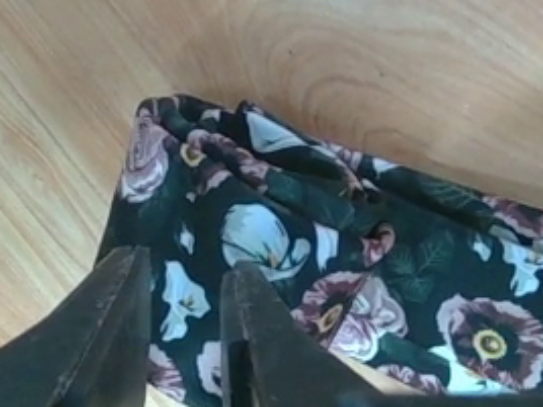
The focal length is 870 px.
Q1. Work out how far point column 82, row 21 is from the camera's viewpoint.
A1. 21.6 centimetres.

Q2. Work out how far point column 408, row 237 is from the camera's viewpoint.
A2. 18.9 centimetres.

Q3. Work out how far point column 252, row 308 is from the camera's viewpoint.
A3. 11.3 centimetres.

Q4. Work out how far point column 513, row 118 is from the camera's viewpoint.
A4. 18.2 centimetres.

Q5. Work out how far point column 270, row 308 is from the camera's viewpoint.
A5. 11.4 centimetres.

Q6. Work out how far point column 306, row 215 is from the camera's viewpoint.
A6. 15.3 centimetres.

